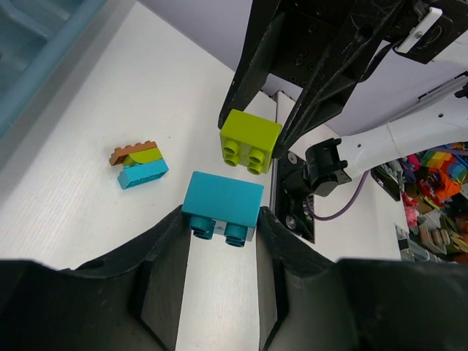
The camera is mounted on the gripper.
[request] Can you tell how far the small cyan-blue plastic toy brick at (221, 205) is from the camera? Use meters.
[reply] 0.118 meters
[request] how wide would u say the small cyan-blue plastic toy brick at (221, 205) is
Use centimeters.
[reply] 3.1 centimeters
